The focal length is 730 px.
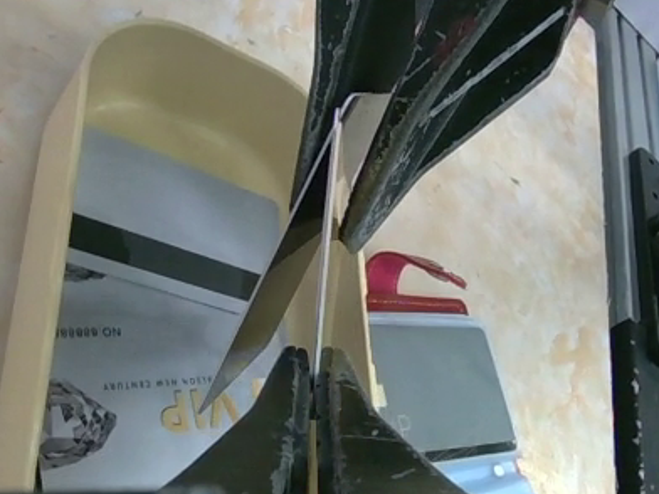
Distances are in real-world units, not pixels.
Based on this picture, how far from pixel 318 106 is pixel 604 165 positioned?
418 mm

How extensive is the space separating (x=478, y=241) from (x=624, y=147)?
25.6 cm

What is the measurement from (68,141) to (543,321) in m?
0.269

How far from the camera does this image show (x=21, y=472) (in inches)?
6.14

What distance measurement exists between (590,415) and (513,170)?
0.150m

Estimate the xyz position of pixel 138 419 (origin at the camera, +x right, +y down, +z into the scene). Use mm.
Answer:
(-53, 48, 201)

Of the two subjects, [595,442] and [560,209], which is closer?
[595,442]

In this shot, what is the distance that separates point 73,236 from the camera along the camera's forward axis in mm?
221

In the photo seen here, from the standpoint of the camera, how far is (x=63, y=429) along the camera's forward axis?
0.186 m

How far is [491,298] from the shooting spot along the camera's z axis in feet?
1.186

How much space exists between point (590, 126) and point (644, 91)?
0.479 feet

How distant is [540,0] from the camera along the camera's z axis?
0.177 metres

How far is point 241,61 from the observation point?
25.4cm

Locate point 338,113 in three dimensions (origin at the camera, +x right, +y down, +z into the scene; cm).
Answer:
(0.2, -3.2, 17.3)

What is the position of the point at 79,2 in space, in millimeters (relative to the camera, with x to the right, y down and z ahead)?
(-96, -94, 279)

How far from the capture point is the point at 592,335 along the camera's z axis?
40.8 cm

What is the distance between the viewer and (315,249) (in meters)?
0.181

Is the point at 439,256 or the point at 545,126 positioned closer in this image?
the point at 439,256

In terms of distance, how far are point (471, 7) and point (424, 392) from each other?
0.166 m

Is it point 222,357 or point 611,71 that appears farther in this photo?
point 611,71

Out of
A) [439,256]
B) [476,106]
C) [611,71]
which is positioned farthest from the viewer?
[611,71]

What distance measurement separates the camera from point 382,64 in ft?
0.602

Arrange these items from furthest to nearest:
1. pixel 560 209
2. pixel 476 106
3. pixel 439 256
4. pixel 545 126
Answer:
pixel 545 126
pixel 560 209
pixel 439 256
pixel 476 106
